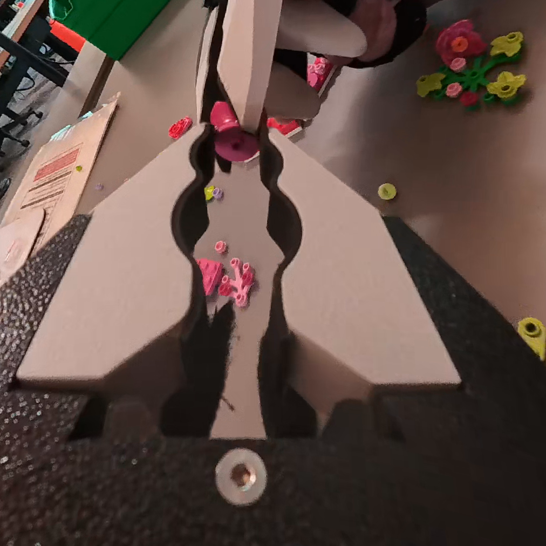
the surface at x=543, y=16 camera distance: 19.9 centimeters.
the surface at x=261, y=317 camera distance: 24.0 centimeters.
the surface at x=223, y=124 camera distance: 13.8 centimeters.
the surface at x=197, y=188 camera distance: 10.0 centimeters.
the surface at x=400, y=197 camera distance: 21.3 centimeters.
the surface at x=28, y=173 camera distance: 59.8 centimeters.
